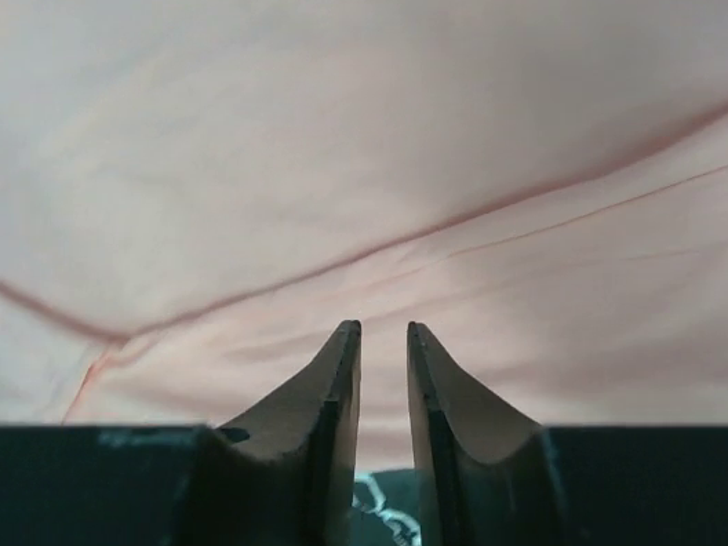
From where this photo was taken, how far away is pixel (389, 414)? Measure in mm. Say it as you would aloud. two hundred eighty millimetres
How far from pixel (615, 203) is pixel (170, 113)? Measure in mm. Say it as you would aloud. two hundred eighteen millimetres
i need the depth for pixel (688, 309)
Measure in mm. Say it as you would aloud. one hundred ninety-seven millimetres
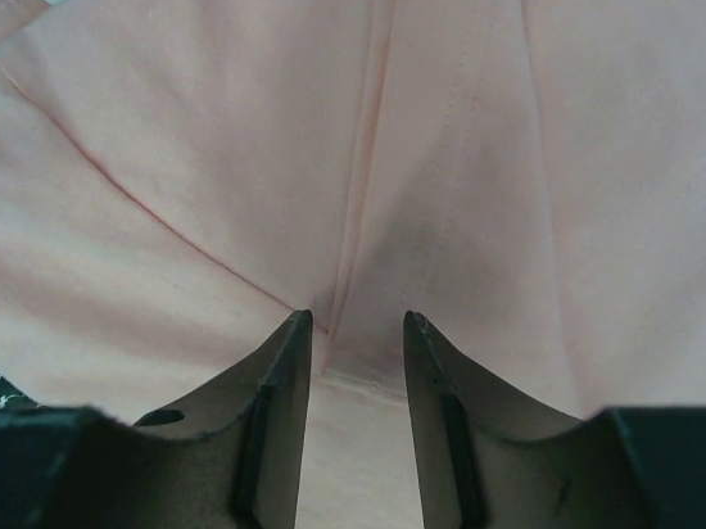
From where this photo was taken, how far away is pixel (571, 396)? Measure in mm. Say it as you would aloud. one hundred sixty-four millimetres
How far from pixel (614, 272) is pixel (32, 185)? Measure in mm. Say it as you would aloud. one hundred seventy-six millimetres
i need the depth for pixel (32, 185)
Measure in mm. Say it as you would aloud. one hundred forty-two millimetres
